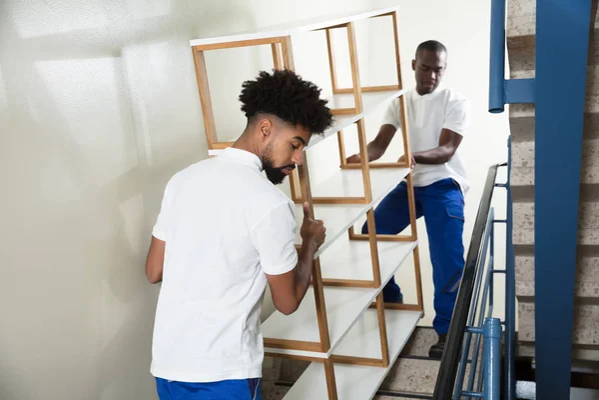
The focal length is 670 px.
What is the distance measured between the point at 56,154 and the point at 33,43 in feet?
1.01

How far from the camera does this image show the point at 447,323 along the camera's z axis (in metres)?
3.54

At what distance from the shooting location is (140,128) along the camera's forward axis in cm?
228

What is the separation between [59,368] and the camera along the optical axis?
6.40 feet

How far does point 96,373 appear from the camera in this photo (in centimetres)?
212

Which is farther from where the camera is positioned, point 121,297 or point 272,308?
point 272,308

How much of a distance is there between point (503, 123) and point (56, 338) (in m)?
4.19

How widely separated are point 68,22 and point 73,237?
0.62 meters

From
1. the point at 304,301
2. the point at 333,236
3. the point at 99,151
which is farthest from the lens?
the point at 304,301

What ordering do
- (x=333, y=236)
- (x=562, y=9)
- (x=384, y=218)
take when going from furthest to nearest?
(x=384, y=218) > (x=333, y=236) > (x=562, y=9)

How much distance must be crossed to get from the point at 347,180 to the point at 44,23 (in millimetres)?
1754

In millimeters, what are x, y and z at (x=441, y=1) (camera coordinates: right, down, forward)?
(1083, -1509, 5109)

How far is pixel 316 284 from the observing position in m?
2.45

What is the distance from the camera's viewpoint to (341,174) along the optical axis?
3.42m

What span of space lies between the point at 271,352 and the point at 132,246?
2.29 ft

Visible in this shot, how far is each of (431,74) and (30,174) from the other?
98.1 inches

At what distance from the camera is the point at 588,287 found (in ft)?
7.84

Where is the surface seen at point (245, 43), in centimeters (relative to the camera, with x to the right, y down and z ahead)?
(-18, -52, 225)

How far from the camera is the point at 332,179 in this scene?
3.38 m

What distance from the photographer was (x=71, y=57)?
1.96m

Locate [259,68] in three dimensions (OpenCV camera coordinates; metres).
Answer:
(-0.19, -0.63, 3.22)

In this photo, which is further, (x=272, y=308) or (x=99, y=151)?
(x=272, y=308)
